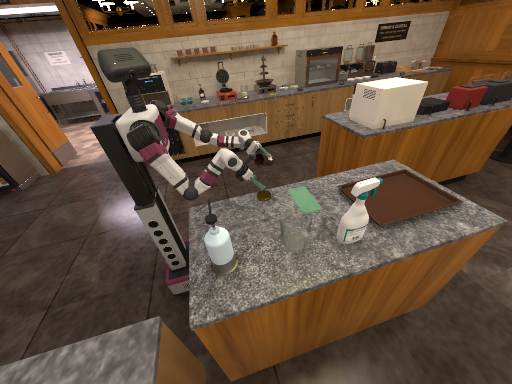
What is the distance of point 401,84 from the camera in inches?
59.28

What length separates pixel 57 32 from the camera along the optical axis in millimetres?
5310

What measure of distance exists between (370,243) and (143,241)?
6.870 ft

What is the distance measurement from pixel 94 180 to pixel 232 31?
3191 mm

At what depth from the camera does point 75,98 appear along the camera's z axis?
224.42 inches

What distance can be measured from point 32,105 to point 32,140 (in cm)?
66.7

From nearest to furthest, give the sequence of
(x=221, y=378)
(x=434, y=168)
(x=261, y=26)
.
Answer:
(x=221, y=378) < (x=434, y=168) < (x=261, y=26)

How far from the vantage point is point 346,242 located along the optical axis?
758mm

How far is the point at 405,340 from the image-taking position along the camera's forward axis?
4.039 ft

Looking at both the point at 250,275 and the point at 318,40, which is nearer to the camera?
the point at 250,275

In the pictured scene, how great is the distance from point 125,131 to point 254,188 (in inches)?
74.44

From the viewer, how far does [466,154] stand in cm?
205.0

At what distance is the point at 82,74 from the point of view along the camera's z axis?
5.914 metres

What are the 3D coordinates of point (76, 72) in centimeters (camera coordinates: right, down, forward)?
(-530.3, -353.0, 585.4)

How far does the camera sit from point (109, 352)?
619mm

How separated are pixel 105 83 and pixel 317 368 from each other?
4174mm

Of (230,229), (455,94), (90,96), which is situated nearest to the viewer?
(230,229)

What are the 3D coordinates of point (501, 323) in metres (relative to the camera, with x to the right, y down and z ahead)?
(1.559, 0.835, 1.258)

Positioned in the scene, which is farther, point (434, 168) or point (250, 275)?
point (434, 168)

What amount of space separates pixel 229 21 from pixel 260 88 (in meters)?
1.028

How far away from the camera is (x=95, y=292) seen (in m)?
1.657

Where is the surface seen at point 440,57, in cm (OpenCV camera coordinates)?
(377.3, -275.0, 405.2)

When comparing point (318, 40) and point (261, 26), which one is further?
point (318, 40)
